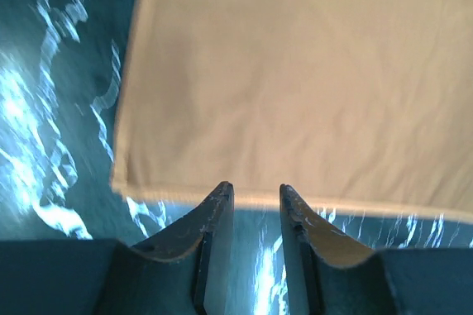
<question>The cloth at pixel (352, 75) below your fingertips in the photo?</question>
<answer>No.</answer>
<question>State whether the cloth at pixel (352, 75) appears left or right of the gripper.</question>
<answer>The answer is right.</answer>
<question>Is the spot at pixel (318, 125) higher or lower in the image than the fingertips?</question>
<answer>The spot at pixel (318, 125) is higher in the image.</answer>
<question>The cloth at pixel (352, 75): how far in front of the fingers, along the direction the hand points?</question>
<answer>Around 14.1 cm forward.</answer>
